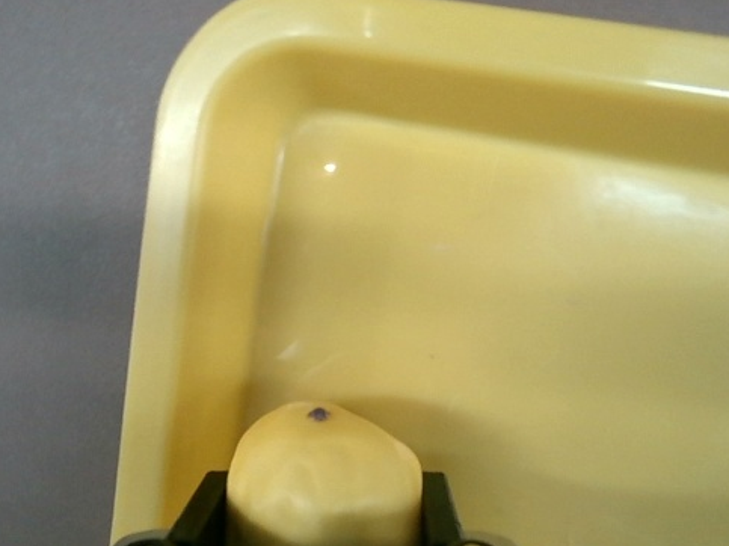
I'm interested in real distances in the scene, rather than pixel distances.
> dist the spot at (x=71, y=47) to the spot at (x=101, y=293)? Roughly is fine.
0.08 meters
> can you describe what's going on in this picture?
a gripper with dark fingers is holding a rounded, pale yellow object with a small dark purple spot on it. behind it is a shiny yellow tray with a raised rim and rounded corner, and nothing else is visible inside. the tray sits on a plain grey surface.
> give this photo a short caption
gripper holding a yellowish object over a yellow tray
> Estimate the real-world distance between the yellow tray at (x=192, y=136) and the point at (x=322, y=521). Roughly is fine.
0.11 meters
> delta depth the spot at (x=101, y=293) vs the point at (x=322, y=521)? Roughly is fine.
0.07 meters
